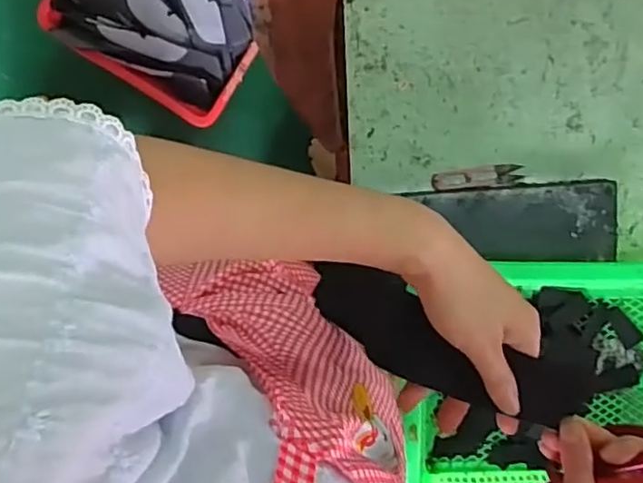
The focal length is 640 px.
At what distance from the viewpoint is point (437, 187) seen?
2.366 ft

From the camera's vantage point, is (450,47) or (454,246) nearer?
(454,246)

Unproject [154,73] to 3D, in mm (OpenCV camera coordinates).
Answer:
(-348, -351, 1362)

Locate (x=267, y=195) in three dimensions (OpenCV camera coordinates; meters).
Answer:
(-0.028, -0.024, 0.335)

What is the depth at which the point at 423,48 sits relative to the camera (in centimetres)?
70.8

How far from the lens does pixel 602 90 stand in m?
0.715

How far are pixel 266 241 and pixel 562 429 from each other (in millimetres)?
240

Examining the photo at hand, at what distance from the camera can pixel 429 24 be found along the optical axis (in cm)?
70.6

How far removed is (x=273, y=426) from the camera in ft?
0.914

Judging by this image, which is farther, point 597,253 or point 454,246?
point 597,253

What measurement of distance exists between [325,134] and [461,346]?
403 mm

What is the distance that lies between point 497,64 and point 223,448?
58.5cm

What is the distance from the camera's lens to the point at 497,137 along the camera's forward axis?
720 mm

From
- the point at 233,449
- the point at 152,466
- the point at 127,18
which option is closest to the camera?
the point at 152,466

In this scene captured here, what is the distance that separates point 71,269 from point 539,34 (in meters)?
0.634

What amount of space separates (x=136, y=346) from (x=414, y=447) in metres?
0.456

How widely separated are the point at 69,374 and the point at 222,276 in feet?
1.251

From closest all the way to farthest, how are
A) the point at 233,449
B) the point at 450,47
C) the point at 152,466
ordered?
the point at 152,466, the point at 233,449, the point at 450,47

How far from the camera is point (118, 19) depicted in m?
1.315

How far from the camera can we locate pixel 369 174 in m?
0.719

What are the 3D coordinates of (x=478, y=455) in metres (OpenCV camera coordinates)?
(0.181, 0.246, 0.726)

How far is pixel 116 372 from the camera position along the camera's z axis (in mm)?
182

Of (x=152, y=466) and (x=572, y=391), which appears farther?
(x=572, y=391)
